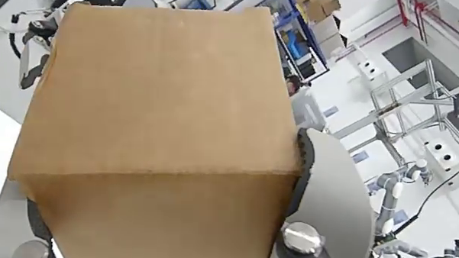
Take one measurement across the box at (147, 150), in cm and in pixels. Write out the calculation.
True span ≈ 7.7 cm
Edges: (15, 147), (298, 155)
Span in the image = √((298 − 15)² + (155 − 147)²) = 283 px
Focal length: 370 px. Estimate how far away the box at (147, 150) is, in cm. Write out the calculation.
Depth = focal length × true span / span in the image = 370 × 7.7 / 283 = 10.1 cm
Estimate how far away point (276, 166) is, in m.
0.098
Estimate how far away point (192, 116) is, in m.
0.108
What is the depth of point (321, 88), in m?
6.388
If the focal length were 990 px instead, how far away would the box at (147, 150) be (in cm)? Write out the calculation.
Depth = focal length × true span / span in the image = 990 × 7.7 / 283 = 26.9 cm
